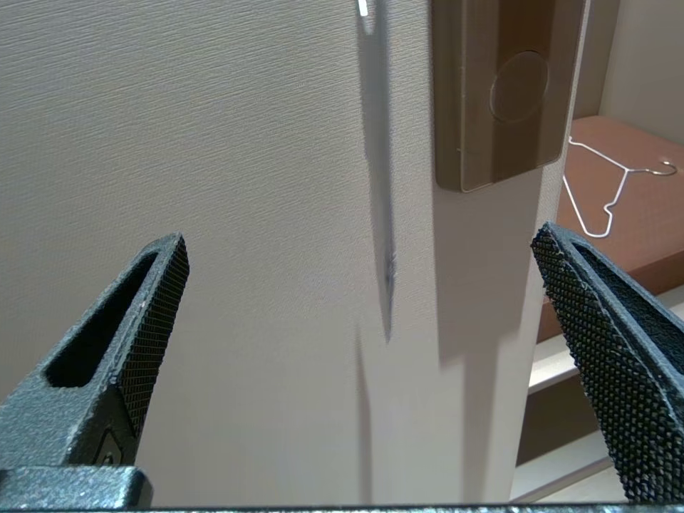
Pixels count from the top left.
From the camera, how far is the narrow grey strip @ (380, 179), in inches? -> I'd estimate 10.5 inches.
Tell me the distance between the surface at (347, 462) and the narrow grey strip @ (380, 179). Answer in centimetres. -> It comes to 28.2 centimetres.
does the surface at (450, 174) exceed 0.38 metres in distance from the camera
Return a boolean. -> False
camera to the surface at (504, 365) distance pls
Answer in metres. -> About 0.430 metres.
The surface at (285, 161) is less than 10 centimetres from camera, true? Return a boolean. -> False
